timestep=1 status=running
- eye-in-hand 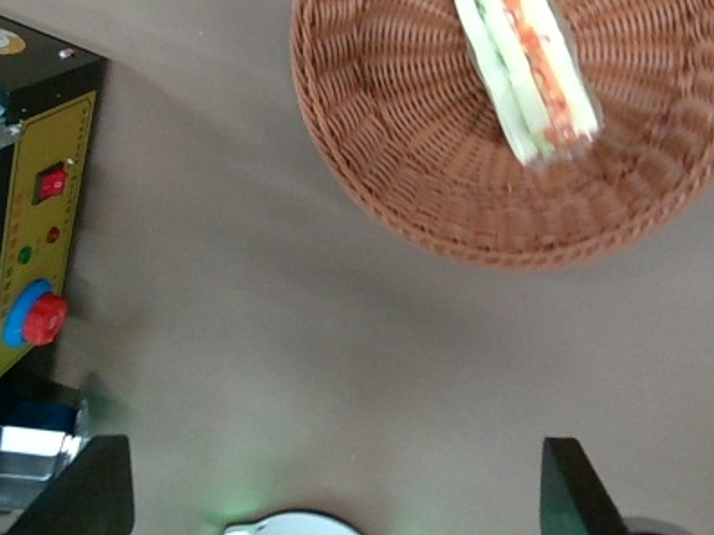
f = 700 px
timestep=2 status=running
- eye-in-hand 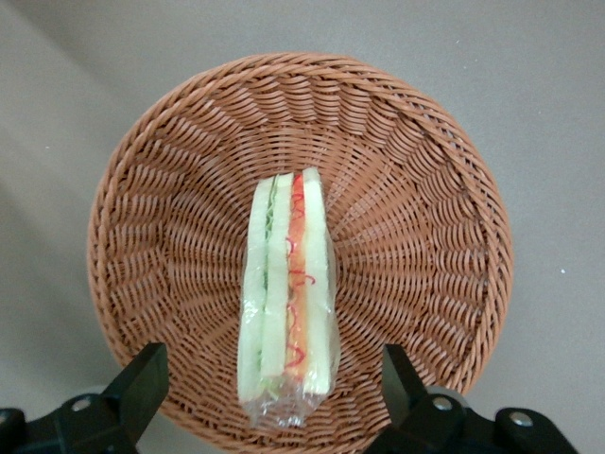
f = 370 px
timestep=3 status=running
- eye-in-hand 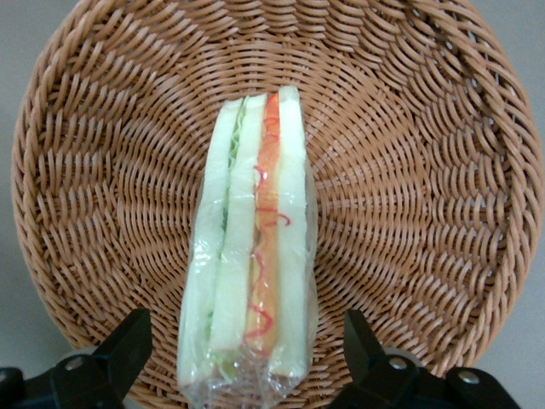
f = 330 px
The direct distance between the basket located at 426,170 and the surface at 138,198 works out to 194 mm.
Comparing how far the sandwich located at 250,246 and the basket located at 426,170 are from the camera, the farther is the basket.
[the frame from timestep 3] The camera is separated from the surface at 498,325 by 177 mm.
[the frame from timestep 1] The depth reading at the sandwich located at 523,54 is 384 mm.
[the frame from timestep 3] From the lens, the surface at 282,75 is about 205 mm away.
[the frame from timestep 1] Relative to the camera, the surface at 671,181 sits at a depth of 445 mm.
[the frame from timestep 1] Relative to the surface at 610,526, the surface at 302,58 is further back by 337 mm.
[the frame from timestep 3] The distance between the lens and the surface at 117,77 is 199 mm.
